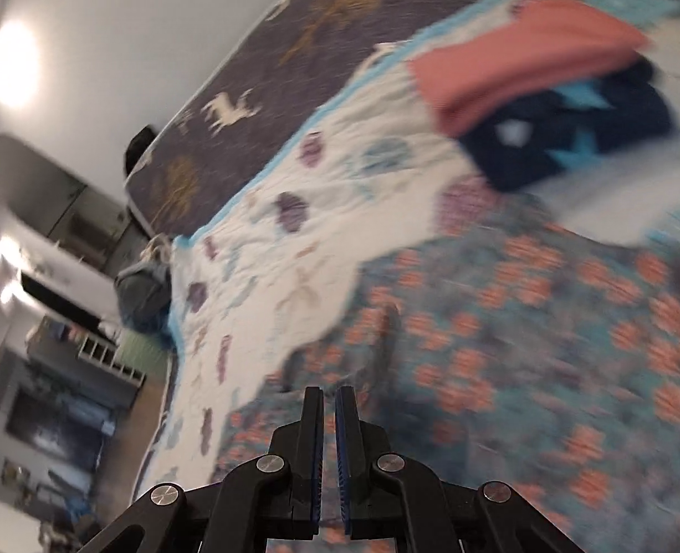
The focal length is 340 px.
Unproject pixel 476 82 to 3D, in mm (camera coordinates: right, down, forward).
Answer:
(92, -133, 191)

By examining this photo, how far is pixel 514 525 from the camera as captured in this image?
5.0 centimetres

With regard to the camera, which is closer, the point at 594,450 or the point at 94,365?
the point at 594,450

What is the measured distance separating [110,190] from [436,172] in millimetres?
1803

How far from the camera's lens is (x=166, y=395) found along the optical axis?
1.06 meters

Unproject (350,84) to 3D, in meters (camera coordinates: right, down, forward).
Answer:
(0.025, -0.425, 0.668)

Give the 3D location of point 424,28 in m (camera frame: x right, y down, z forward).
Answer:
(0.179, -0.526, 0.564)

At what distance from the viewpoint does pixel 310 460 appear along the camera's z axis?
78 millimetres

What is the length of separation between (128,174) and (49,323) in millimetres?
3327

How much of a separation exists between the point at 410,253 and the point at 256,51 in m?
0.98

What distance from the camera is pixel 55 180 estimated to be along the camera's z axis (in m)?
2.60

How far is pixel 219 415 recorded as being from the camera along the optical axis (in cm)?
58.9

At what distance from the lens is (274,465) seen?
2.86 inches

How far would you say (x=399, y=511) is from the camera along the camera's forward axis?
0.204 feet

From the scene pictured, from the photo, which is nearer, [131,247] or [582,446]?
[582,446]

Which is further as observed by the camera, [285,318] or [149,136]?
[149,136]

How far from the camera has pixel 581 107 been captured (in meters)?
0.18

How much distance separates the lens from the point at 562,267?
17.8cm

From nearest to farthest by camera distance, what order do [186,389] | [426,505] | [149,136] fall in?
[426,505], [186,389], [149,136]

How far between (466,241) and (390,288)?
7.8 cm

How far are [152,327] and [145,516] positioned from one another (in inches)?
50.29

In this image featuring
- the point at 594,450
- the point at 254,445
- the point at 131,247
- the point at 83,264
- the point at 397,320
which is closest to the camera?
the point at 594,450

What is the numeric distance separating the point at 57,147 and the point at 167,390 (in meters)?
1.48
